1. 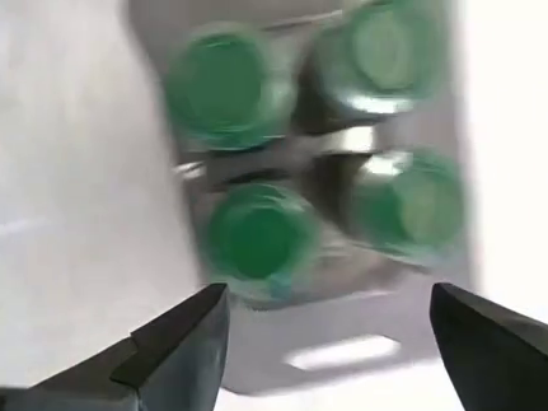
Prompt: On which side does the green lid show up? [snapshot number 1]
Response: Right.

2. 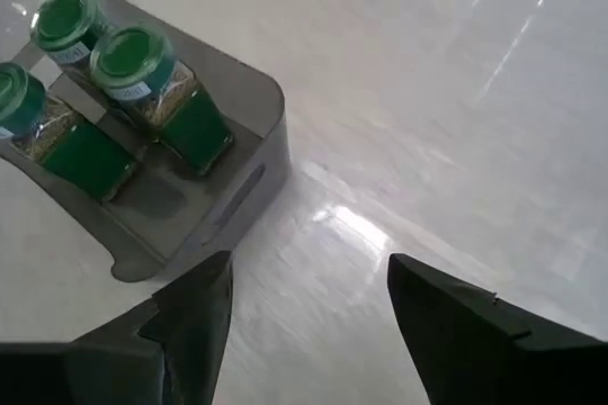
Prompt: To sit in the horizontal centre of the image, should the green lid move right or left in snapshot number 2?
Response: Right.

